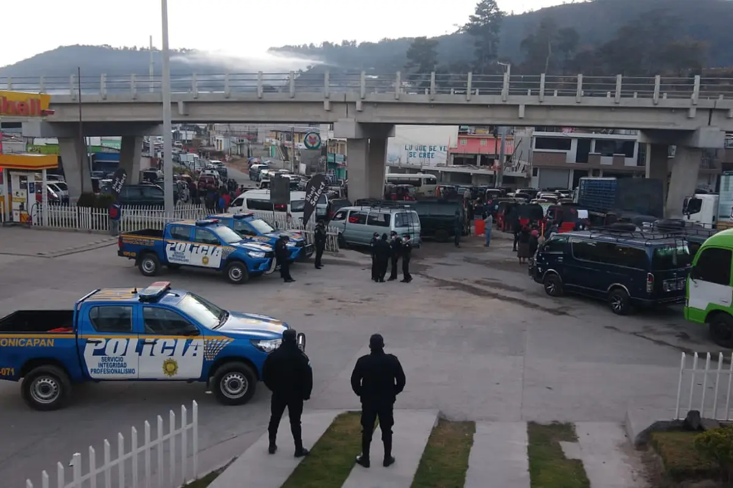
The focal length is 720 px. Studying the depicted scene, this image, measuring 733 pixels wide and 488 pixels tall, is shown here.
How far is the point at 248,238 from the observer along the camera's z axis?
20.4 m

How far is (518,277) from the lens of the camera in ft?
72.8

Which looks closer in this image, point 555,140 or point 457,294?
point 457,294

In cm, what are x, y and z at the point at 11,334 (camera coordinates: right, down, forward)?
(-478, 122, 969)

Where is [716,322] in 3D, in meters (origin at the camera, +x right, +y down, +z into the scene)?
(6.93, 1.57, 14.25)

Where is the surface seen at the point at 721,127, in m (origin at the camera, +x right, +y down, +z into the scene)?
(17.47, -5.76, 35.44)

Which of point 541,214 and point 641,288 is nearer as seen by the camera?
point 641,288

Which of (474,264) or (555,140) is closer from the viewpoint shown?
(474,264)

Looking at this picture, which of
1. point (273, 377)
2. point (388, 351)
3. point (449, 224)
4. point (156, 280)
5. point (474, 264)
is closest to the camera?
point (273, 377)

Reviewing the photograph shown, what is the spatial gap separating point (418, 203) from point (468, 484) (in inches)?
949

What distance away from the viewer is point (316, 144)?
6938cm

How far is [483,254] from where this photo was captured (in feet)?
89.9

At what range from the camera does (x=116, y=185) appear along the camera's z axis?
1235 inches

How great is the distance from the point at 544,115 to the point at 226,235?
22.4 metres

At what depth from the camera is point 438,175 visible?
74.1 metres

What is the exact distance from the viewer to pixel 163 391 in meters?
10.8

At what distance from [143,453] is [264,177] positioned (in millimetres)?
52384

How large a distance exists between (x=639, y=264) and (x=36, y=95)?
75.6 ft

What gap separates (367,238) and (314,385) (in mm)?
15224

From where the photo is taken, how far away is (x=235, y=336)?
394 inches

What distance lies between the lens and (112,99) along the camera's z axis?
40.0 metres

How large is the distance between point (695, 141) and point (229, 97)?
24.1 m

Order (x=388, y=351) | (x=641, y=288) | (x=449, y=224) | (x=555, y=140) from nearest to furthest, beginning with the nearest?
(x=388, y=351), (x=641, y=288), (x=449, y=224), (x=555, y=140)
